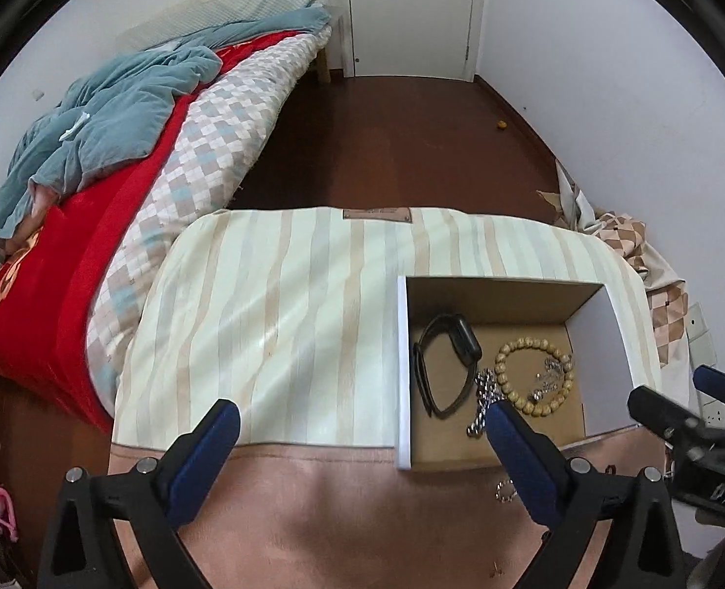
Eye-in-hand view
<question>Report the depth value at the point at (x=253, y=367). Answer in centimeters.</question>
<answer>The point at (x=253, y=367) sits about 23.0 cm away.</answer>
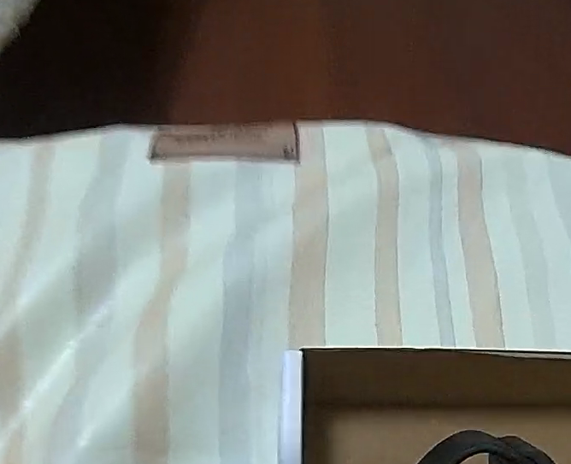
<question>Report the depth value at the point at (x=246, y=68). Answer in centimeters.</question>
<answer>The point at (x=246, y=68) sits about 94.2 cm away.</answer>
